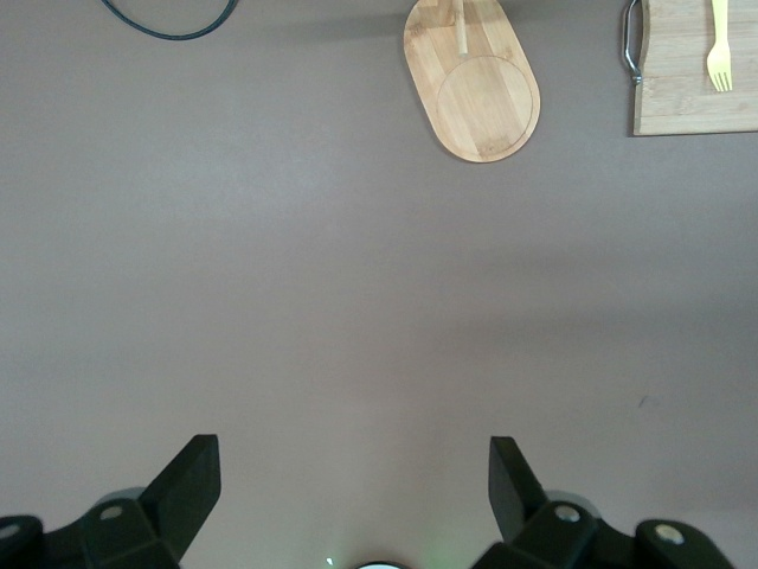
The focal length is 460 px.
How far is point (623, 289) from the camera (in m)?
0.616
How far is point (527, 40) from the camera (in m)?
0.568
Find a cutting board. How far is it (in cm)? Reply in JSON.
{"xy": [480, 95], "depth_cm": 57.2}
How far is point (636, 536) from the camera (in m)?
0.099
